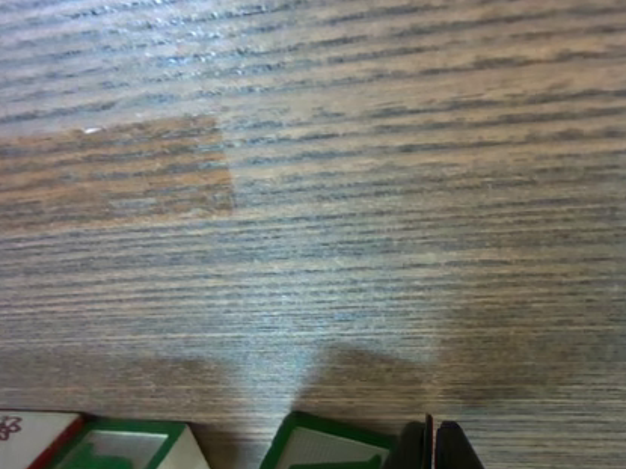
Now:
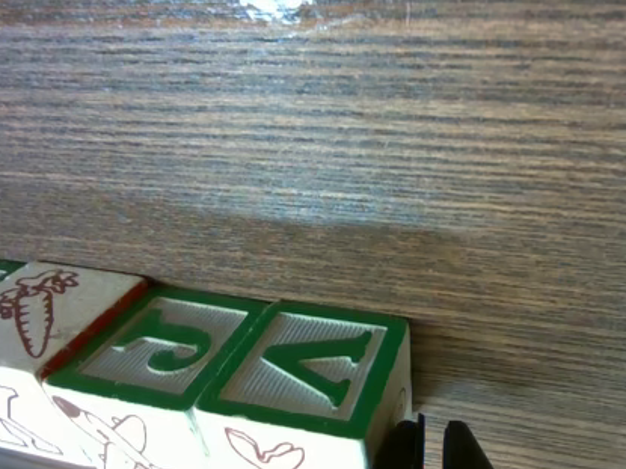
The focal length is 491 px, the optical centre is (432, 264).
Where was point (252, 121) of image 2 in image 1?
[139, 287]
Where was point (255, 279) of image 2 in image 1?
[171, 405]
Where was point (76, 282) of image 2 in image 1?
[19, 427]
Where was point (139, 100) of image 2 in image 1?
[48, 280]
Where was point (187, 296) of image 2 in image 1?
[117, 426]
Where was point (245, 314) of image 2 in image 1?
[165, 437]
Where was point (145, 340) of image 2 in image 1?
out of view
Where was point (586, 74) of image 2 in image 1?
[375, 233]
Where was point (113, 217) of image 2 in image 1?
[45, 368]
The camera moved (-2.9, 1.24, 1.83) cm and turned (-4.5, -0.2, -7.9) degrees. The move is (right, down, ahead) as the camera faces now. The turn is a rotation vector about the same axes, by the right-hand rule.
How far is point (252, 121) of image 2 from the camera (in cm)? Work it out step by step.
Same point in image 1: (139, 287)
Lens distortion: small
Without the rotation = (139, 287) rotated by (4.5, 0.2, 7.9) degrees = (143, 208)
Disparity in x = 143 - 252 = -109 px
Pixels from centre = 143 - 432 = -289 px
Depth = (focal length * move right - pixels from centre * move ahead) / disparity = (491 * (-2.9) - (-289) * 1.83) / (-109) = (-1423.9 - (-528.87)) / (-109) = -895.03 / (-109) = 8.2 cm
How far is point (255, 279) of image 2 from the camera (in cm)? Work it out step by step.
Same point in image 1: (171, 405)
Lens distortion: small
Without the rotation = (171, 405) rotated by (4.5, 0.2, 7.9) degrees = (163, 328)
Disparity in x = 163 - 255 = -92 px
Pixels from centre = 163 - 432 = -269 px
Depth = (focal length * move right - pixels from centre * move ahead) / disparity = (491 * (-2.9) - (-269) * 1.83) / (-92) = (-1423.9 - (-492.27)) / (-92) = -931.63 / (-92) = 10.1 cm
